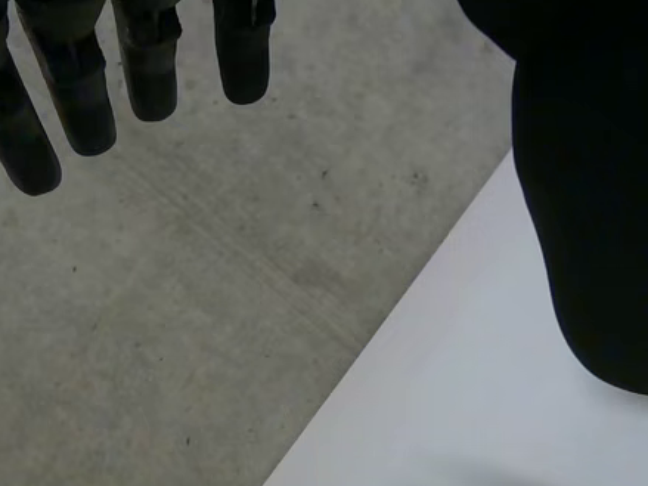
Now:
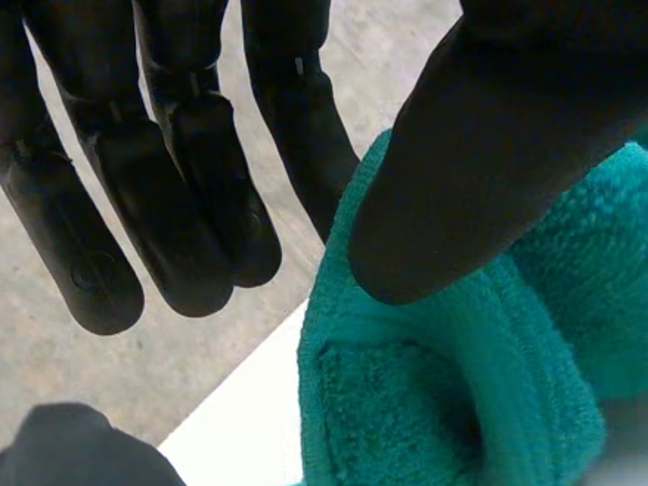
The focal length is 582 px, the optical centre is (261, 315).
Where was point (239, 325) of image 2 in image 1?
[284, 408]
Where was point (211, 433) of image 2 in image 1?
out of view
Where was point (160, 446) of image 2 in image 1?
out of view
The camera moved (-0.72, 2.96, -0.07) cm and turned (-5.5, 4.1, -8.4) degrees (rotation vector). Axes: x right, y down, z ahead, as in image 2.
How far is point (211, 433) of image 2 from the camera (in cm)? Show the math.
Match in image 1: out of view, so can't triangulate
Estimated depth ≈ 57.8 cm
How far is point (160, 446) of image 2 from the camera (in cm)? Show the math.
Match in image 1: out of view, so can't triangulate
Estimated depth ≈ 66.8 cm
